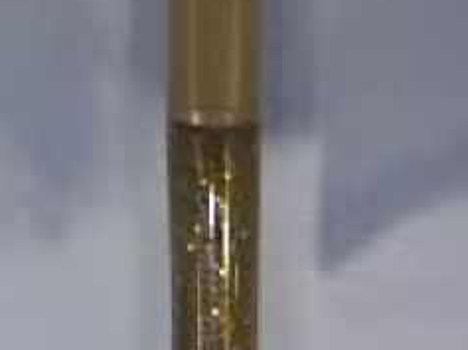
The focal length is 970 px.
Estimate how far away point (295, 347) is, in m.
0.168
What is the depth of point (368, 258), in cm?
15.9
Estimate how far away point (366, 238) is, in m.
0.157
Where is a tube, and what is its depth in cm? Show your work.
Pixel: (214, 244)
Opposite edges: (170, 248), (259, 248)
Span in the image = 259 - 170 = 89 px
Physical span ≈ 1.4 cm
Depth = focal length · physical span / span in the image = 970 · 1.4 / 89 = 15.3 cm
